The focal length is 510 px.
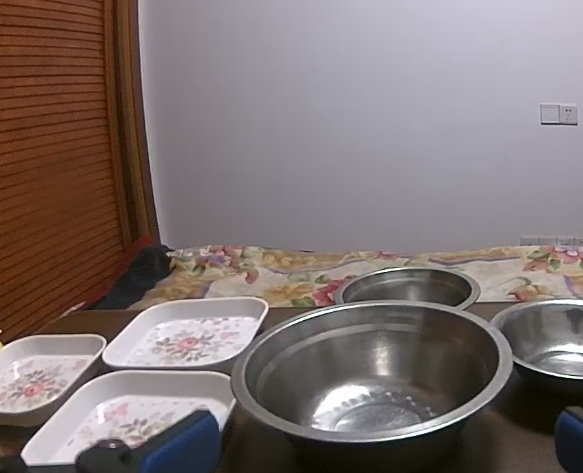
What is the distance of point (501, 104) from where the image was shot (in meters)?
2.09

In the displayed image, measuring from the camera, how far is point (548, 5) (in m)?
1.91

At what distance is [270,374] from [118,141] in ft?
4.45

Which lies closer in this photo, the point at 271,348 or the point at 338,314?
the point at 271,348

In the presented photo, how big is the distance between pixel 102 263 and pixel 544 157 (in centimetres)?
184.6

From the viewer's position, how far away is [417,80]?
216.7 cm

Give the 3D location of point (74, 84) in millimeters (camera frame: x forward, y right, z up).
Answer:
(1328, -631, 441)

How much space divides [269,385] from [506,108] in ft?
6.89

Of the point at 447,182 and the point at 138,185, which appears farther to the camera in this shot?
the point at 447,182

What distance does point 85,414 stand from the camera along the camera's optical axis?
37.8 centimetres

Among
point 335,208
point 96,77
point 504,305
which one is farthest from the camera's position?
point 335,208

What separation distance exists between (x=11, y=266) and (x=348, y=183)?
1603 millimetres

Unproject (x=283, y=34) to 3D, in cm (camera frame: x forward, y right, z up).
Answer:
(228.0, -6.8, 94.6)

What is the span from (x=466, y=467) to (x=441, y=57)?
7.010 ft

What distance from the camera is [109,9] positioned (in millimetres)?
1425

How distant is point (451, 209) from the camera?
225.8 cm

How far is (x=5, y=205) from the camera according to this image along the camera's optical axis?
3.568 feet

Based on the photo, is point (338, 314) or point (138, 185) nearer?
point (338, 314)

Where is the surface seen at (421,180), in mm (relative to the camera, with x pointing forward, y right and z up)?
(2267, 580, 262)

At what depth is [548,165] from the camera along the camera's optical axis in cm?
208.3

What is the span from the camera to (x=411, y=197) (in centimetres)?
229.9

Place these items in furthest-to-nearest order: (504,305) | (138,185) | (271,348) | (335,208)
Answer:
(335,208) > (138,185) > (504,305) > (271,348)

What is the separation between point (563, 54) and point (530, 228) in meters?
0.84
